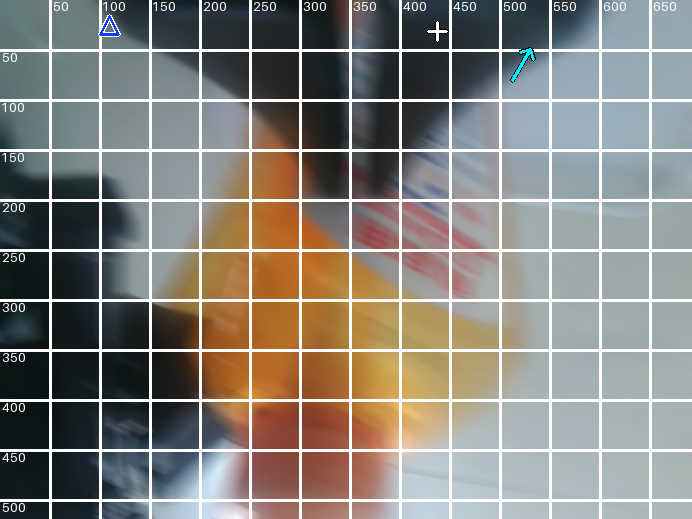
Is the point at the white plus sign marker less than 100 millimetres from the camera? yes
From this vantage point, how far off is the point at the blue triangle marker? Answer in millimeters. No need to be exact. Its depth is about 277 millimetres.
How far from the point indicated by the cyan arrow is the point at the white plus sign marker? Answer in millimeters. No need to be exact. ~12 millimetres
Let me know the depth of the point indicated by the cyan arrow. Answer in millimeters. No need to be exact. The point indicated by the cyan arrow sits about 63 millimetres away.
